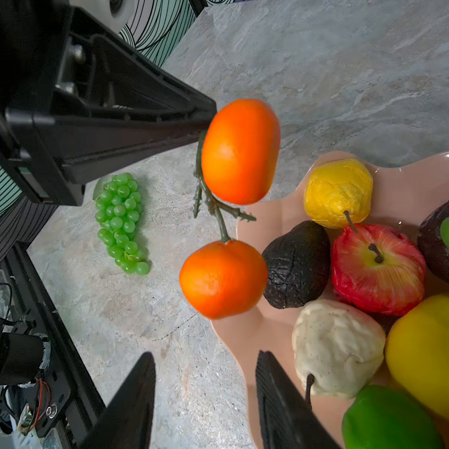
In this photo, the way the avocado must go, left or right, to reach the crinkled apple is right.
Against the grapes, in depth from the camera, the crinkled apple is closer.
Camera depth of the grapes relative to the bumpy beige pear: farther.
toward the avocado, the camera-relative depth direction for the grapes: closer
In image coordinates, the gripper lies on the following side of the bumpy beige pear: left.
Toward the bumpy beige pear, the grapes must move in the image in this vertical direction: down.
The photo shows the grapes, relative to the avocado, on the left.
